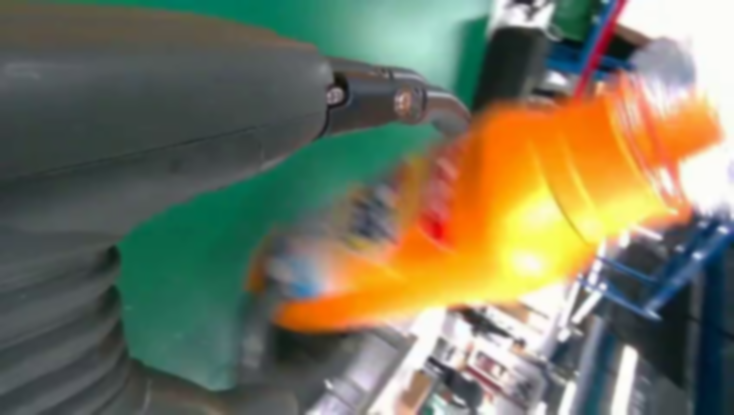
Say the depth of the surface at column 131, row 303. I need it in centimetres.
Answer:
30.2 centimetres.
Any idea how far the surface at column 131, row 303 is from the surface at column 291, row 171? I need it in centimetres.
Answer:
19.7 centimetres.
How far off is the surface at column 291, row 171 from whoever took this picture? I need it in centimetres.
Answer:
41.6 centimetres.
